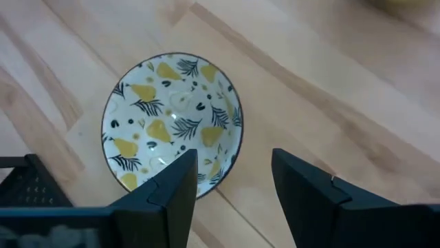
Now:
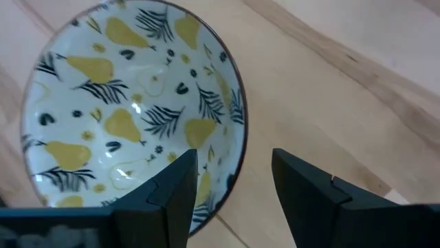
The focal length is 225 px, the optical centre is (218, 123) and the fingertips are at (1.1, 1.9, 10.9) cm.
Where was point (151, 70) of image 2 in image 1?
[180, 94]
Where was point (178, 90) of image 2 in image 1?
[197, 107]
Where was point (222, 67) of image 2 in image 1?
[229, 94]
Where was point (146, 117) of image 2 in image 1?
[175, 125]
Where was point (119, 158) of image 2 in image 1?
[156, 152]
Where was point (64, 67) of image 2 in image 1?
[128, 91]
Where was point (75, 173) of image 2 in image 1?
[130, 160]
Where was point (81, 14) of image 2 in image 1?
[145, 60]
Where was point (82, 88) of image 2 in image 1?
[135, 104]
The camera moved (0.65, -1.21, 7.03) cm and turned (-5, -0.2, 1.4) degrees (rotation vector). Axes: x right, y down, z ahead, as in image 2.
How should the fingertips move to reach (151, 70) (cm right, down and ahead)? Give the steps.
Match in image 1: (180, 94)
Lens distortion: small
Without the rotation = (180, 94) rotated by (5, 0.2, -1.4) degrees = (179, 75)
Disparity in x = 179 - 151 = 28 px
Pixels from centre = 179 - 218 = -39 px
Depth = (focal length × move right - pixels from centre × move ahead) / disparity = (225 × 0.65 - (-39) × 7.03) / 28 = (146.25 - (-274.17)) / 28 = 420.42 / 28 = 15.0 cm
Right of the camera = (x - centre x) × depth / focal length = (151 - 218) × 15.0 / 225 = -4.5 cm
Down from the camera = (y - centre y) × depth / focal length = (70 - 123) × 15.0 / 225 = -3.5 cm
Offset = (right, down, depth) - fingertips = (-4.5, -3.5, 15.0) - (1.1, 1.9, 10.9) = (-5.6, -5.4, 4.1) cm
Between the fingers? no
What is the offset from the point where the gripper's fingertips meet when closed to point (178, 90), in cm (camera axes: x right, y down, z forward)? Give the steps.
Match in image 1: (197, 107)
Lens distortion: small
Without the rotation = (197, 107) rotated by (5, 0.2, -1.4) degrees = (197, 88)
Disparity in x = 197 - 178 = 19 px
Pixels from centre = 197 - 218 = -21 px
Depth = (focal length × move right - pixels from centre × move ahead) / disparity = (225 × 0.65 - (-21) × 7.03) / 19 = (146.25 - (-147.63)) / 19 = 293.88 / 19 = 15.5 cm
Right of the camera = (x - centre x) × depth / focal length = (178 - 218) × 15.5 / 225 = -2.8 cm
Down from the camera = (y - centre y) × depth / focal length = (90 - 123) × 15.5 / 225 = -2.3 cm
Offset = (right, down, depth) - fingertips = (-2.8, -2.3, 15.5) - (1.1, 1.9, 10.9) = (-3.9, -4.2, 4.6) cm
Between the fingers? no
